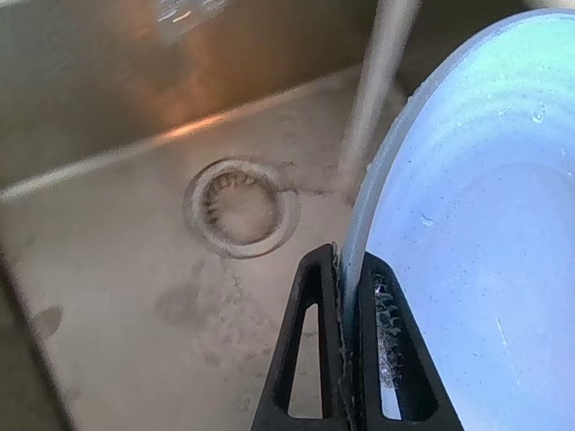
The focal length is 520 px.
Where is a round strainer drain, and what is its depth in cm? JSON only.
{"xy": [240, 198], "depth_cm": 53.3}
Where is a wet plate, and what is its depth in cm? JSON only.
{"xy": [544, 210], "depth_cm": 20.4}
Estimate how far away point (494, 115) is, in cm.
17.9
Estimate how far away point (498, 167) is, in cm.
18.9
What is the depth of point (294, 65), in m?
0.530
